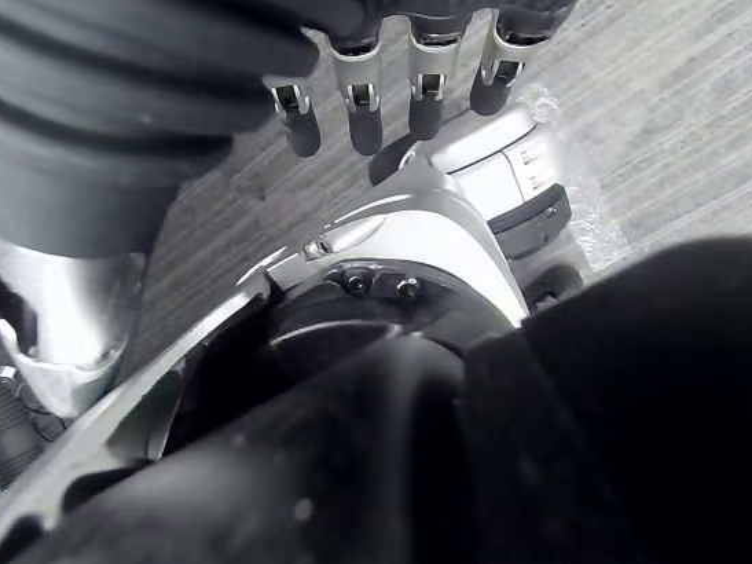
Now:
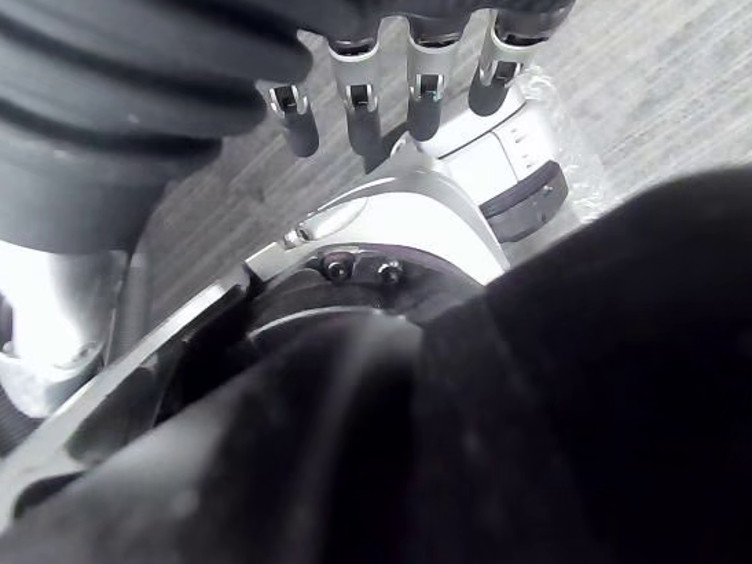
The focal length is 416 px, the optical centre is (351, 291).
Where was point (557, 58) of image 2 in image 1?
[564, 82]
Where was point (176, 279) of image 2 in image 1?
[169, 272]
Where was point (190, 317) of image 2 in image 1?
moved
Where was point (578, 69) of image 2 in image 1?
[583, 94]
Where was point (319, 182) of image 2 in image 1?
[322, 184]
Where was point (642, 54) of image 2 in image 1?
[646, 84]
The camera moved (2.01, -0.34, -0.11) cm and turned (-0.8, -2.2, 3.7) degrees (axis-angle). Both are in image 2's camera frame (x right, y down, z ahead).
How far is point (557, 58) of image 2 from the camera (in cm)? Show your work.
Same point in image 1: (564, 82)
Lens distortion: small
Without the rotation = (564, 82) rotated by (0.8, 2.2, -3.7) degrees = (572, 56)
Shift in x = 572 - 557 = 15 px
Pixels from centre = 572 - 351 = 221 px
Depth = (focal length * move right - pixels from centre * move ahead) / shift = (416 * 2.01 - 221 * (-0.11)) / 15 = (836.16 - (-24.31)) / 15 = 860.47 / 15 = 57.4 cm
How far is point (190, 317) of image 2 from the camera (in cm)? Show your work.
Same point in image 1: it moved, so can't triangulate
Depth by eye ~ 6.8 cm
